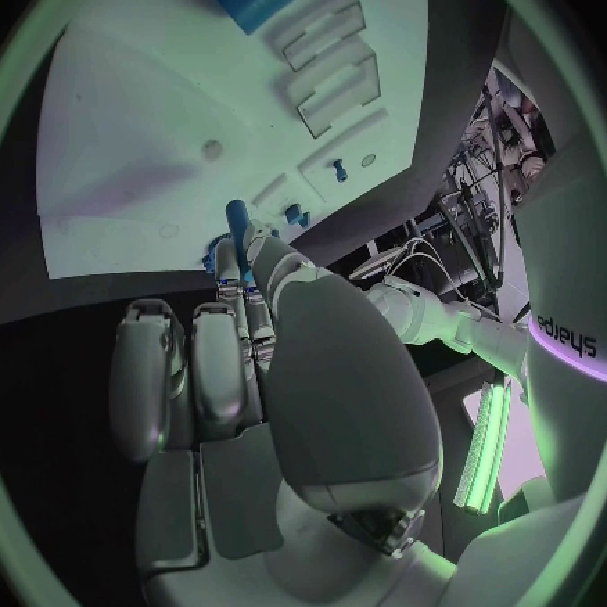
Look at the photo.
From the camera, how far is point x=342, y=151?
18.9 centimetres or so.
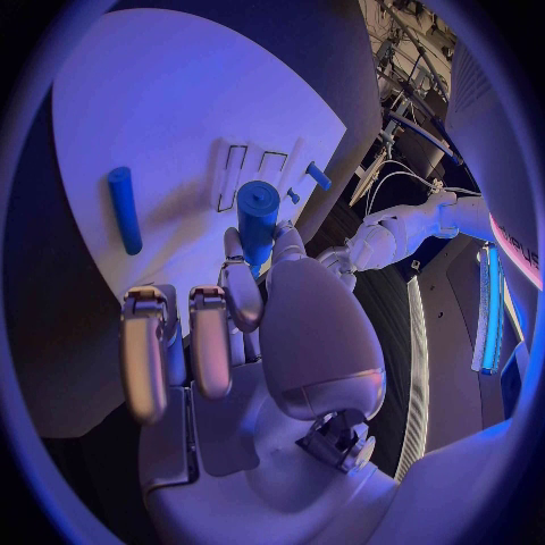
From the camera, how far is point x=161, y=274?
14.7 centimetres or so.
